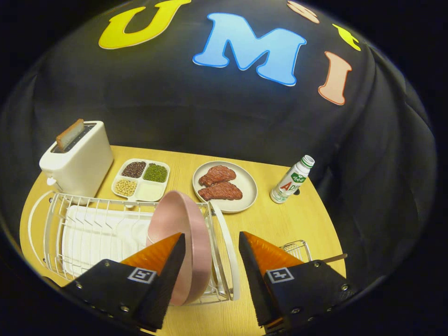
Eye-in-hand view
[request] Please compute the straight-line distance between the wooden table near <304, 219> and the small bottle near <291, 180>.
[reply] It's about 18.1 centimeters.
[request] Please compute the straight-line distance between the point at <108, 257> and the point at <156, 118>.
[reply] It's about 49.6 centimeters.
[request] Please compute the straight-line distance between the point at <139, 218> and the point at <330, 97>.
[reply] It's about 81.0 centimeters.
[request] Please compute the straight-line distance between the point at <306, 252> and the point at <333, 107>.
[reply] It's about 65.0 centimeters.
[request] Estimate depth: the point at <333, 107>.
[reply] The camera is 48.6 centimeters from the point at <333, 107>.
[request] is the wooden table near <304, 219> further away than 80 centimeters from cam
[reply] No
